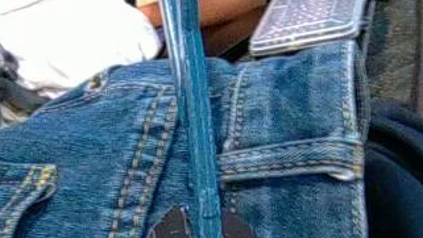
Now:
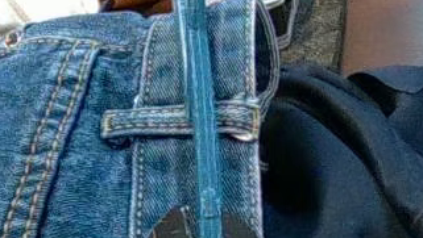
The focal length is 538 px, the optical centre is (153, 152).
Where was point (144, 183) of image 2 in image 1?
out of view
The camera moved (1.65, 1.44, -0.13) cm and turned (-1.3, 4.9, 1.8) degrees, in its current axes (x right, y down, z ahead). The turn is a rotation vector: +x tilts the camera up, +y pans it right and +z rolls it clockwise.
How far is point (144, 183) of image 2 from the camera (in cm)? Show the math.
In image 1: out of view, so can't triangulate
Estimated depth ≈ 14.5 cm
